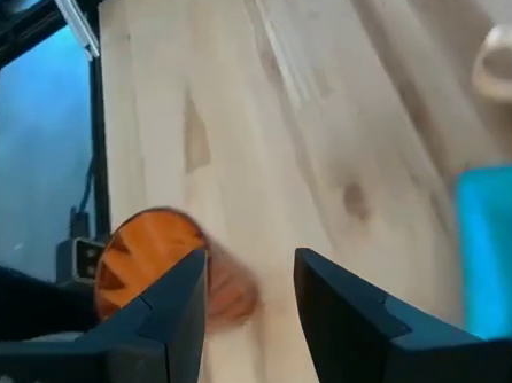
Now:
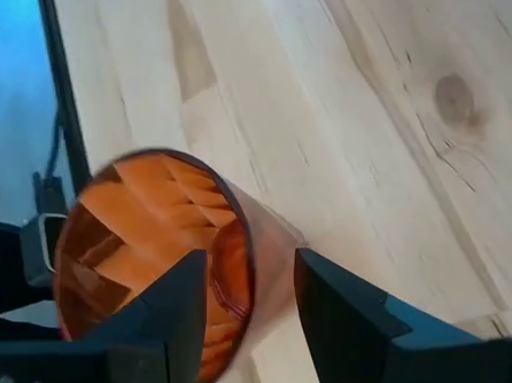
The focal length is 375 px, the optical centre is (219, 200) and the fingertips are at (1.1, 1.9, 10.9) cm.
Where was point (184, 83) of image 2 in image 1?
[188, 158]
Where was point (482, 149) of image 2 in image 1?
[365, 234]
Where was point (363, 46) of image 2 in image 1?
[306, 153]
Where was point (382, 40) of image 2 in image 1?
[317, 153]
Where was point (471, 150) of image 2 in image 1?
[359, 233]
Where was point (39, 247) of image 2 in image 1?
[70, 260]
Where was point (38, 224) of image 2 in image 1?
[72, 244]
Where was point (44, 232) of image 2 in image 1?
[75, 250]
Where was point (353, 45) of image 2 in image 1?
[299, 152]
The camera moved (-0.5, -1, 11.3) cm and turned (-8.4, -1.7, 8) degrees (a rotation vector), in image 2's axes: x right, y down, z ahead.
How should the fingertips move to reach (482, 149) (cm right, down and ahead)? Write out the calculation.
Match in image 1: (365, 234)
Lens distortion: small
Without the rotation = (365, 234) rotated by (8.4, 1.7, -8) degrees = (378, 157)
Disparity in x = 378 − 482 = -104 px
Pixels from centre = 378 − 219 = 159 px
Depth = (focal length × move right − pixels from centre × move ahead) / disparity = (375 × (-0.5) − 159 × 11.3) / (-104) = (-187.5 − 1796.7) / (-104) = -1984.2 / (-104) = 19.1 cm
Right of the camera ≈ 13.6 cm
Down from the camera ≈ -2.6 cm
From the fingertips = (right, down, depth) − fingertips = (13.6, -2.6, 19.1) − (1.1, 1.9, 10.9) = (12.5, -4.5, 8.2) cm
Would closing now pinch that exact spot? no
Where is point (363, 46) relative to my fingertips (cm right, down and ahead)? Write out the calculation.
Match in image 1: (306, 153)
Lens distortion: small
Without the rotation = (306, 153) rotated by (8.4, 1.7, -8) degrees = (309, 82)
Disparity in x = 309 − 363 = -54 px
Pixels from centre = 309 − 219 = 90 px
Depth = (focal length × move right − pixels from centre × move ahead) / disparity = (375 × (-0.5) − 90 × 11.3) / (-54) = (-187.5 − 1017) / (-54) = -1204.5 / (-54) = 22.3 cm
Right of the camera = (x − centre x) × depth / focal length = (363 − 219) × 22.3 / 375 = 8.6 cm
Down from the camera = (y − centre y) × depth / focal length = (46 − 200) × 22.3 / 375 = -9.2 cm
From the fingertips = (right, down, depth) − fingertips = (8.6, -9.2, 22.3) − (1.1, 1.9, 10.9) = (7.5, -11.1, 11.4) cm
Would closing now pinch that exact spot? no
